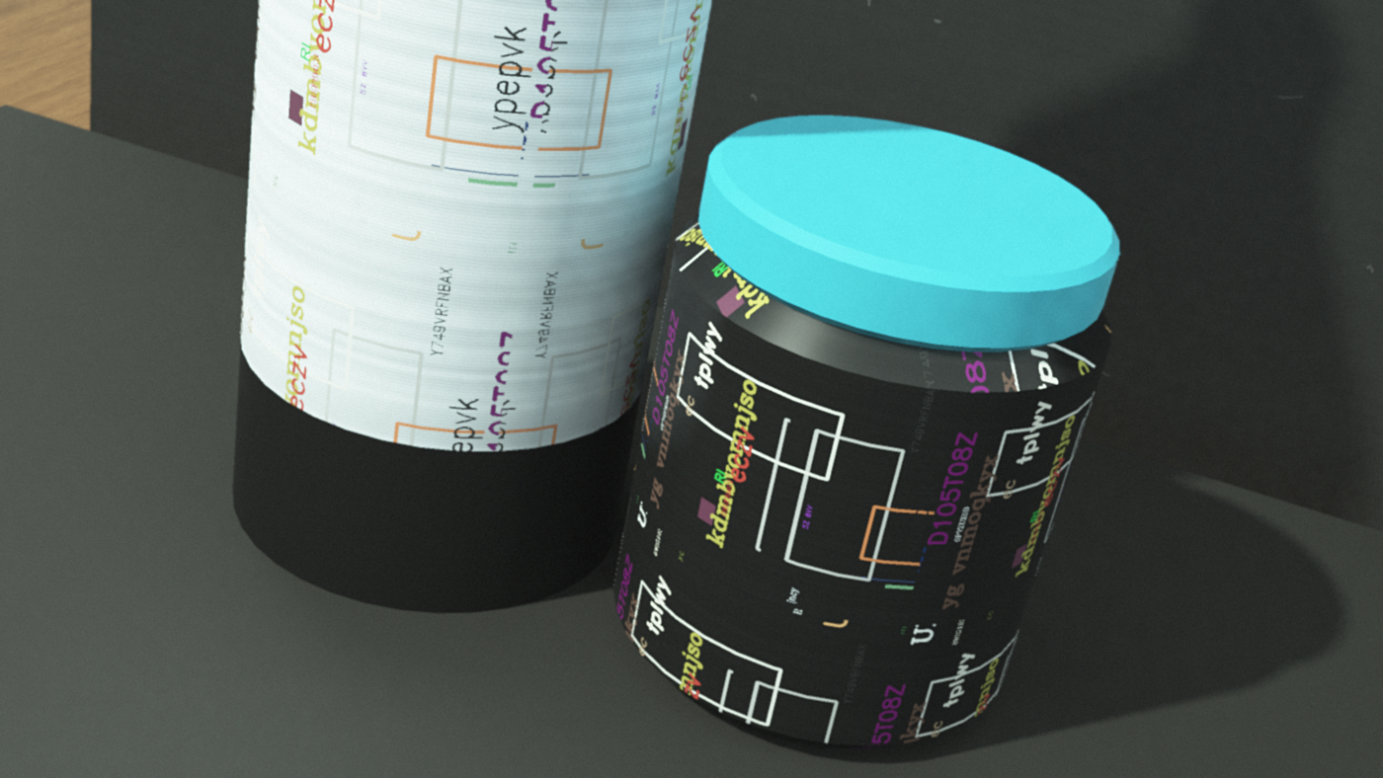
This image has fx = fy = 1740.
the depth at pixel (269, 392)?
35.6 cm
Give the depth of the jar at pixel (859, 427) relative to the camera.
30.8 cm
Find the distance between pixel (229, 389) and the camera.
43.1 cm
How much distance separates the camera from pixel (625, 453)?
38.4 cm
